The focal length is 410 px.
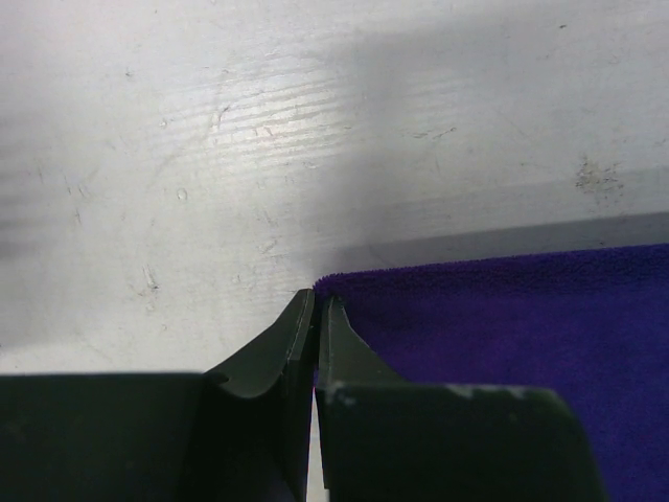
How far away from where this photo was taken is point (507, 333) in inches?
7.01

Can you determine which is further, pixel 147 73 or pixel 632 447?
pixel 632 447

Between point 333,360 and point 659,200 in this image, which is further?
point 659,200

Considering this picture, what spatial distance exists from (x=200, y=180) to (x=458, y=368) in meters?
0.141

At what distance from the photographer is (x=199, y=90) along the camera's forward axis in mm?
160

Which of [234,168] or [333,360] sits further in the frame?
[234,168]

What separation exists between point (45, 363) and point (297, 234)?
0.154 metres

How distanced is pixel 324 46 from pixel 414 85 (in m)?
0.036

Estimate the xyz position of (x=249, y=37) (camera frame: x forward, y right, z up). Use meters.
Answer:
(0.152, -0.031, 0.082)

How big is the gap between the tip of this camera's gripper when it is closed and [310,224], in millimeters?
40

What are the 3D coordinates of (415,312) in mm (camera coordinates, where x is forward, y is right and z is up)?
(176, 36, -24)

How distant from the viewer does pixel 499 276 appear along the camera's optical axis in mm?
168

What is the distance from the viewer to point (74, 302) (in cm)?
19.9

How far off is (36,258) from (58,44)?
0.315 feet

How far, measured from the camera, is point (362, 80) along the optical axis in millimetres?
154

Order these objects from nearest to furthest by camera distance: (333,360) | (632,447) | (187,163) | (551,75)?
(333,360), (551,75), (187,163), (632,447)

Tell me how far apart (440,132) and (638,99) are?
0.072 metres

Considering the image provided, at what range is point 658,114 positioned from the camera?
150mm

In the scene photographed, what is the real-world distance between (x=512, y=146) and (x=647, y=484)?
0.178 metres

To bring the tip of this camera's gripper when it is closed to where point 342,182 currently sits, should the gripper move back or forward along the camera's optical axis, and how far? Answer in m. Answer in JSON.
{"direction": "forward", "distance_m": 0.019}

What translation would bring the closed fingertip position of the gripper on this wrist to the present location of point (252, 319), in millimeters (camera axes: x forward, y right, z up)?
(44, -33, -13)

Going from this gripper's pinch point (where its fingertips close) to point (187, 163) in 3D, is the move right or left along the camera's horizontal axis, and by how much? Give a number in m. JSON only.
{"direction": "left", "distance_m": 0.055}

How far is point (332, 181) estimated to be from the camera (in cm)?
16.9

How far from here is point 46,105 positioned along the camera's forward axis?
0.547 ft

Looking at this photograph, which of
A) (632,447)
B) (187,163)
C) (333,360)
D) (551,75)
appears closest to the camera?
(333,360)

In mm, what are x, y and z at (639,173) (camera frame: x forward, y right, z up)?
(158, 119, 32)

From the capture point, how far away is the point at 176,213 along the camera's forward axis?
0.179 metres
